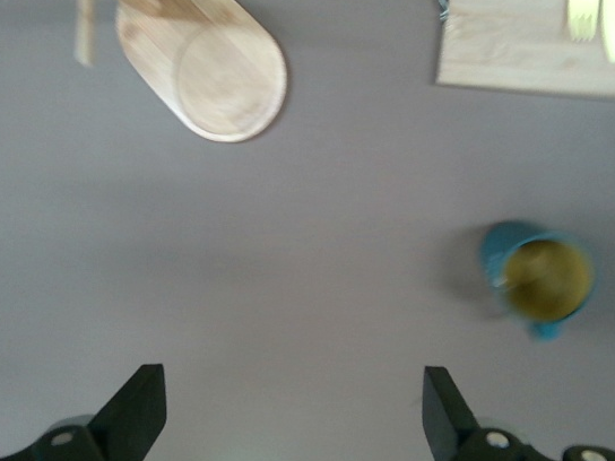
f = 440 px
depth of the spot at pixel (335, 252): 19.9 in.
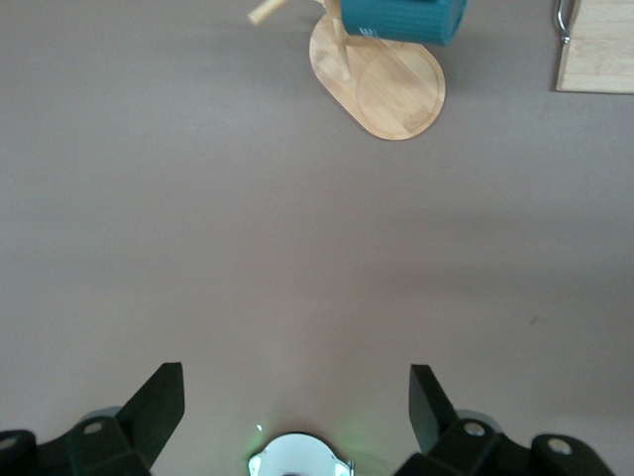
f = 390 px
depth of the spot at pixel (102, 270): 26.1 in.
